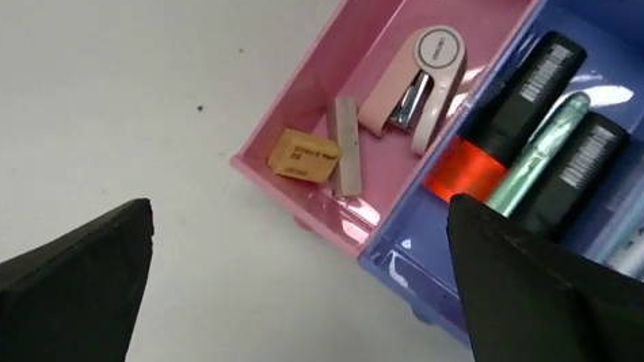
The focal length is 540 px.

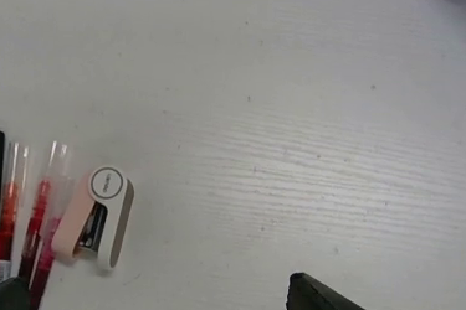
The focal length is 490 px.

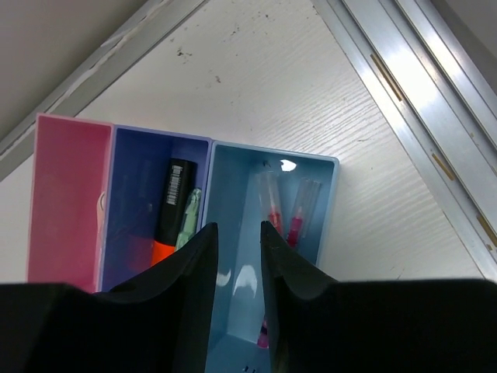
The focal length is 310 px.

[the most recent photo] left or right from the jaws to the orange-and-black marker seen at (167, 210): left
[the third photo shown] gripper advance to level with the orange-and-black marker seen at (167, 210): 2.8 in
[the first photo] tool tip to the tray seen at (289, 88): 4.3 in
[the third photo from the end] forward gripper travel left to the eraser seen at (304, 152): 3.5 in
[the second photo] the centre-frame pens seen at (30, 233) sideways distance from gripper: left by 3.6 in
